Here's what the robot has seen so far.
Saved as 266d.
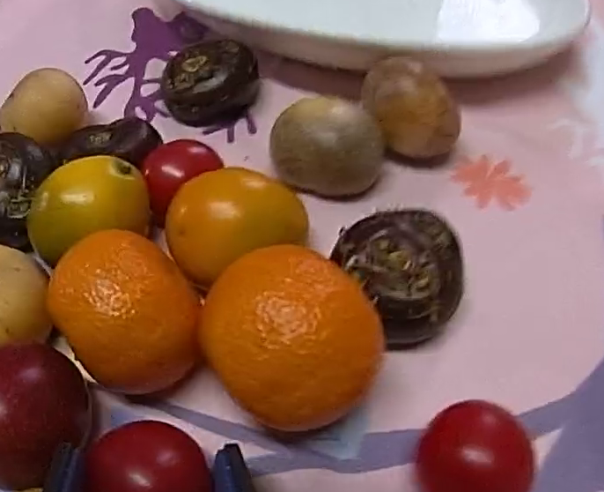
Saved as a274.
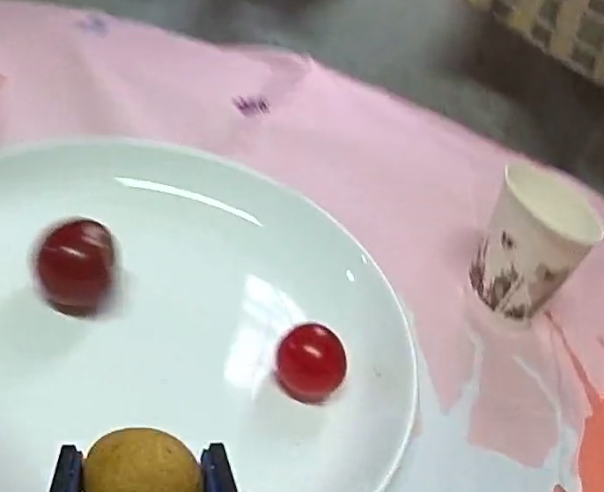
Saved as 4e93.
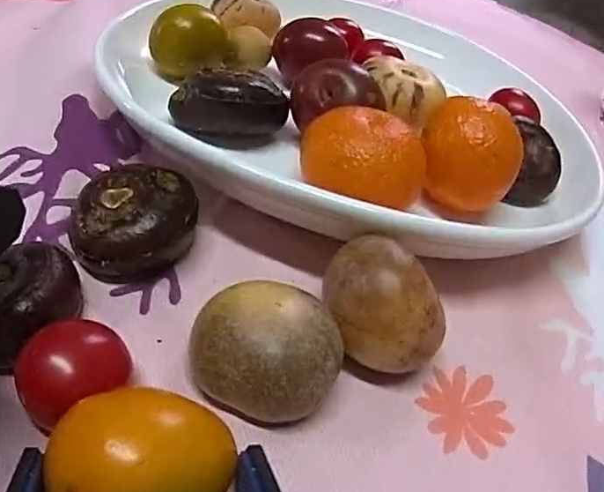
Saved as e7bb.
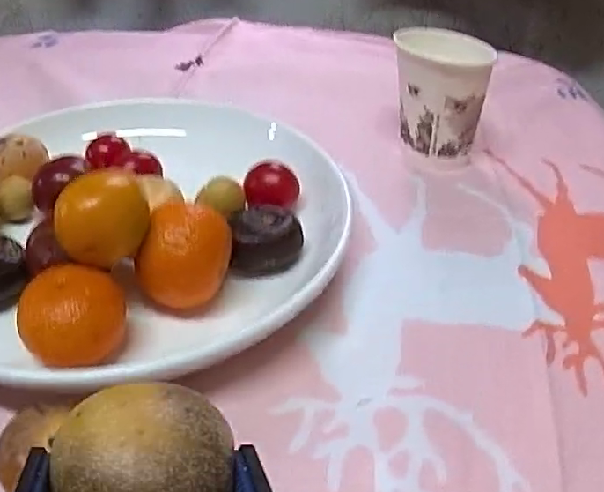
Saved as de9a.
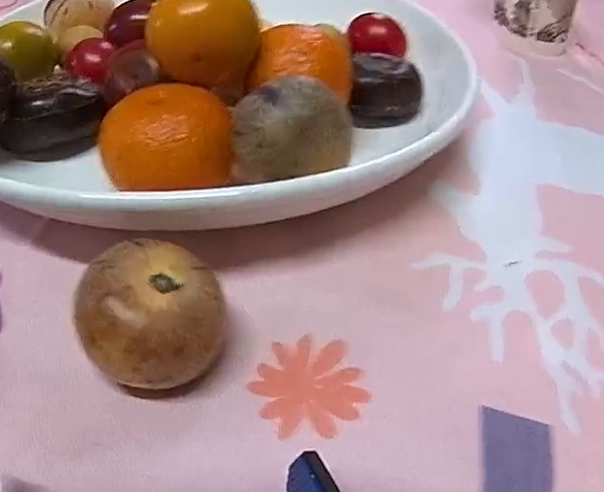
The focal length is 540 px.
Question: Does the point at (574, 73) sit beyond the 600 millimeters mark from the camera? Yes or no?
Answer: No

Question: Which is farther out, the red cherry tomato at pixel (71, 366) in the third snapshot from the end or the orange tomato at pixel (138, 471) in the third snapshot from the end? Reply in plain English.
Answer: The red cherry tomato is further away.

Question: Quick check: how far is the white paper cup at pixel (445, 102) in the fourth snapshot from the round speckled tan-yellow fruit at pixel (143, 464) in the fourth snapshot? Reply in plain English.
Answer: Roughly 310 millimeters.

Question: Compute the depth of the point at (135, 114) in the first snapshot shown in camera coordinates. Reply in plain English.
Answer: Somewhere near 229 millimeters.

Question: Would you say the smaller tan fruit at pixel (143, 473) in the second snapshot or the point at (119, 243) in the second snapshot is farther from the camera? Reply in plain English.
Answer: The point at (119, 243) in the second snapshot, I'd say.

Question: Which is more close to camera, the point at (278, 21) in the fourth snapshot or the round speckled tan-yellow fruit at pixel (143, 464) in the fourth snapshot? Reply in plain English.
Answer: Looks like the round speckled tan-yellow fruit at pixel (143, 464) in the fourth snapshot.

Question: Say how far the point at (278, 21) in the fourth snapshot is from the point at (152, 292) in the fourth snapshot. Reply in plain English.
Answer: I get 899 millimeters.

